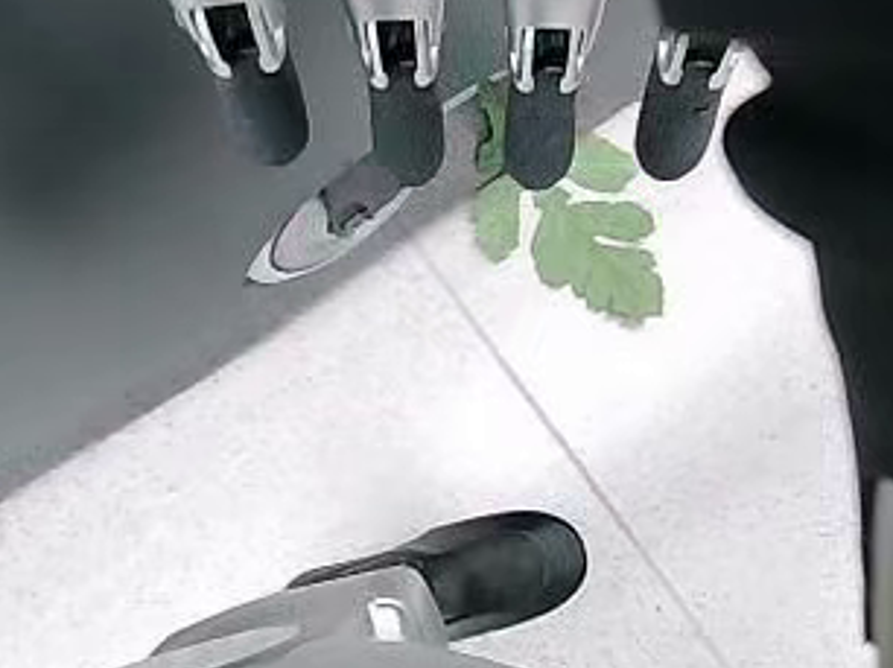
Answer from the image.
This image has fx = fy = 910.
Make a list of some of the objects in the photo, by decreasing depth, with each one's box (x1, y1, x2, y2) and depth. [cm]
green leaf: [473, 175, 522, 263]; 64.0 cm
green leaf: [531, 187, 665, 324]; 63.6 cm

